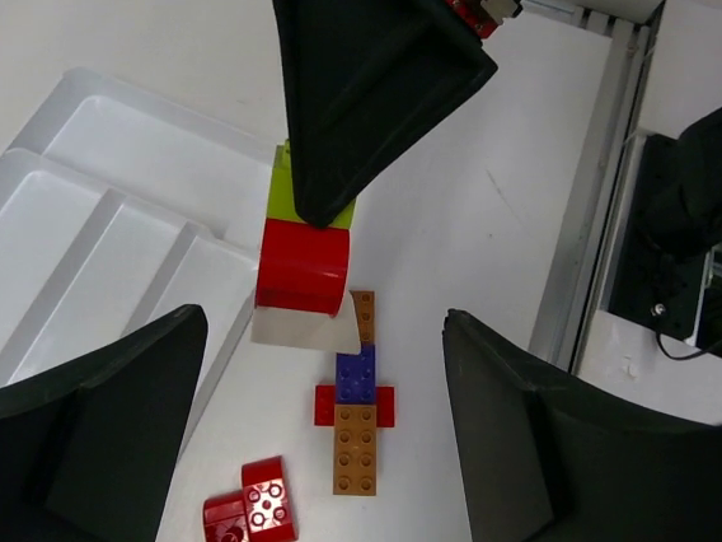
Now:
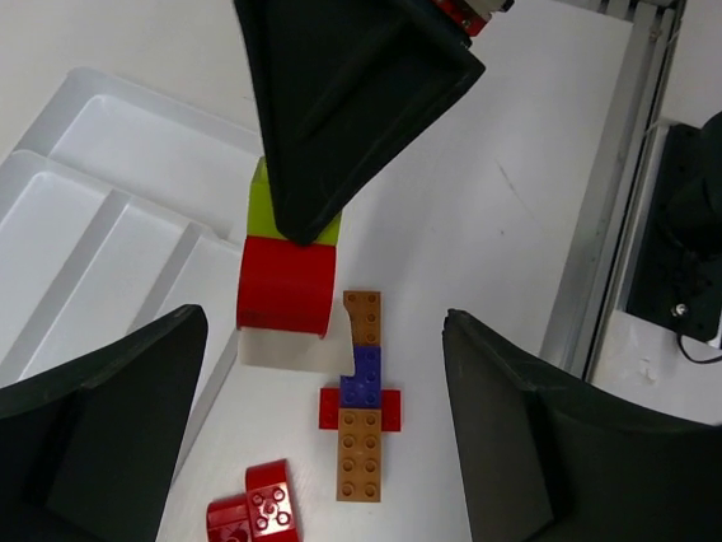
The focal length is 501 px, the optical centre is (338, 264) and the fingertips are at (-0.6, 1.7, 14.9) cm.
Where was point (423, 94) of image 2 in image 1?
[442, 93]
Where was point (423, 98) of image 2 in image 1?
[442, 96]
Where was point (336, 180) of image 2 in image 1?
[353, 167]
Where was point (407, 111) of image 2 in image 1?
[426, 108]
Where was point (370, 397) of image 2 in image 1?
[365, 393]
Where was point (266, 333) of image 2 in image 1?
[280, 312]
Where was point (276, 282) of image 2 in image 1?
[293, 263]
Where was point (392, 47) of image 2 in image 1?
[415, 50]
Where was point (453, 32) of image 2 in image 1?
[469, 34]
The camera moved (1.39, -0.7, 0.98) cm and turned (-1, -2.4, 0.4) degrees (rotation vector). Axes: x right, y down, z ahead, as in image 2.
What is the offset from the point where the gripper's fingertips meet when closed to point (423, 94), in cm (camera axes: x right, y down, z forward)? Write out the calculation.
Match in image 1: (442, 93)
Lens distortion: small
Corrected for the turn = (442, 93) rotated by (1, 2.4, -0.4) degrees = (464, 81)
Disparity in x = 464 - 423 = 41 px
Pixels from centre = 464 - 338 = 126 px
Depth = (focal length × move right - pixels from centre × move ahead) / disparity = (501 × 1.39 - 126 × 0.98) / 41 = (696.39 - 123.48) / 41 = 572.91 / 41 = 14.0 cm
Right of the camera = (x - centre x) × depth / focal length = (423 - 338) × 14.0 / 501 = 2.4 cm
Down from the camera = (y - centre y) × depth / focal length = (94 - 264) × 14.0 / 501 = -4.8 cm
From the fingertips = (right, down, depth) - fingertips = (2.4, -4.8, 14.0) - (-0.6, 1.7, 14.9) = (3.0, -6.5, -0.9) cm
Would the fingertips close on that exact spot? no
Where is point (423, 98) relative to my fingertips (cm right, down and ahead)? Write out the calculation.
Match in image 1: (442, 96)
Lens distortion: small
Corrected for the turn = (442, 96) rotated by (1, 2.4, -0.4) degrees = (464, 84)
Disparity in x = 464 - 423 = 41 px
Pixels from centre = 464 - 338 = 126 px
Depth = (focal length × move right - pixels from centre × move ahead) / disparity = (501 × 1.39 - 126 × 0.98) / 41 = (696.39 - 123.48) / 41 = 572.91 / 41 = 14.0 cm
Right of the camera = (x - centre x) × depth / focal length = (423 - 338) × 14.0 / 501 = 2.4 cm
Down from the camera = (y - centre y) × depth / focal length = (98 - 264) × 14.0 / 501 = -4.6 cm
From the fingertips = (right, down, depth) - fingertips = (2.4, -4.6, 14.0) - (-0.6, 1.7, 14.9) = (3.0, -6.3, -0.9) cm
Would the fingertips close on that exact spot? no
